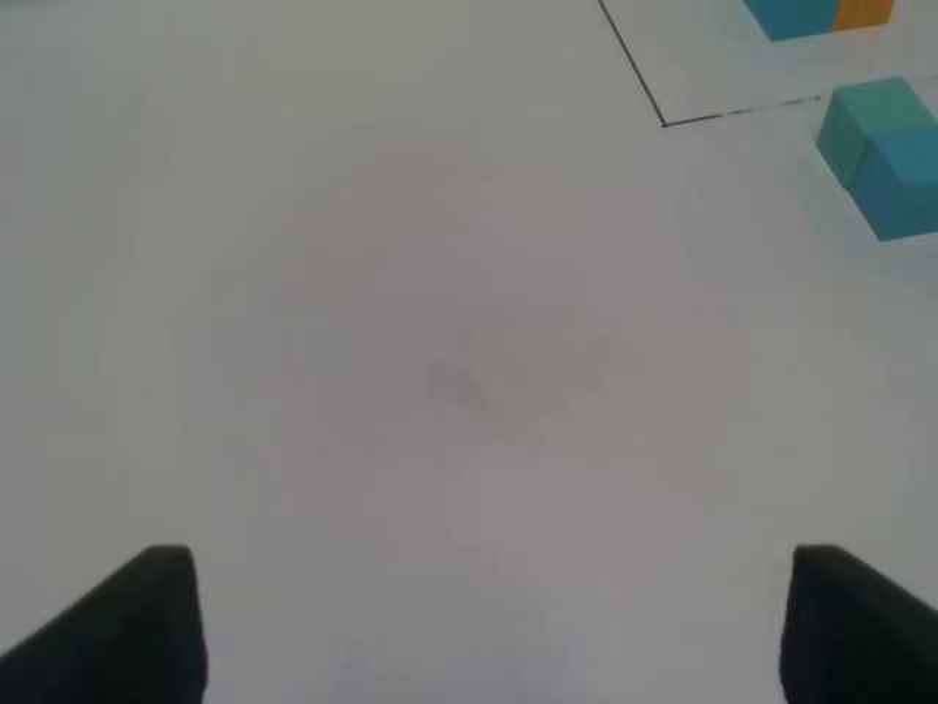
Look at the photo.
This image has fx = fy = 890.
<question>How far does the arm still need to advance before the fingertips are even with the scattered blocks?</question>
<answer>~36.0 cm</answer>
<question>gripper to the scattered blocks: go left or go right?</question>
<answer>right</answer>
